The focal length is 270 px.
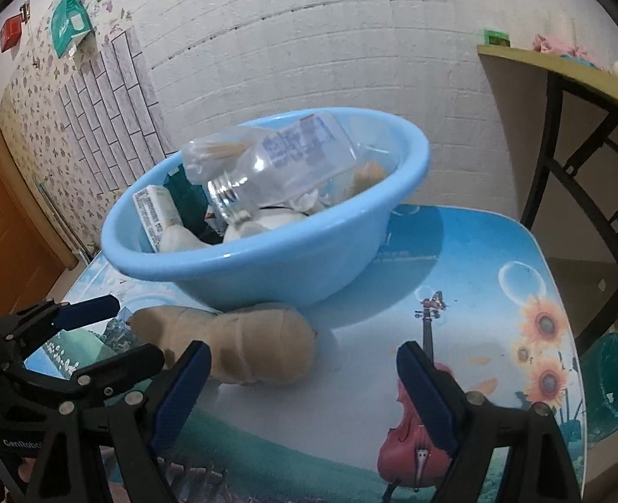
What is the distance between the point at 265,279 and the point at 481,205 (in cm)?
77.8

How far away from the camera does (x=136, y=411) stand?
58 millimetres

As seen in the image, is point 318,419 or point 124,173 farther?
point 124,173

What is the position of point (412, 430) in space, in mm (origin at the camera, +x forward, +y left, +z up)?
(111, -57, -95)

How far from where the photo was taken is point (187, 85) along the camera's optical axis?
1.970 ft

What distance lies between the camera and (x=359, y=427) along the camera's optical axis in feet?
0.39

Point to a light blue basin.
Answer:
(280, 260)

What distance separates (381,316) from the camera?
0.17 m

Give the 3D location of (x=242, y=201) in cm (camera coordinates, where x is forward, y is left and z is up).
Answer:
(14.3, 3.7, 2.8)

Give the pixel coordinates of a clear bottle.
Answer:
(280, 160)

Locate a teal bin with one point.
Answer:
[617,372]

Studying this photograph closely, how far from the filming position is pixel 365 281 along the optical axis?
198 mm

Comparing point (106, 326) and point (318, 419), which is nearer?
point (318, 419)

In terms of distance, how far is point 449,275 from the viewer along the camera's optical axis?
0.19 m

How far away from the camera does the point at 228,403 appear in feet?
0.46

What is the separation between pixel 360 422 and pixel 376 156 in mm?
201

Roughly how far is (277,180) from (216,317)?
8.3 cm

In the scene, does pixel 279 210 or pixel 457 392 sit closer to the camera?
pixel 457 392

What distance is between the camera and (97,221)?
113.9 cm

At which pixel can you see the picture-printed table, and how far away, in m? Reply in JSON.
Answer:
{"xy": [479, 290], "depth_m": 0.170}

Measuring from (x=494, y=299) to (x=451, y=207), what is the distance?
0.400 ft
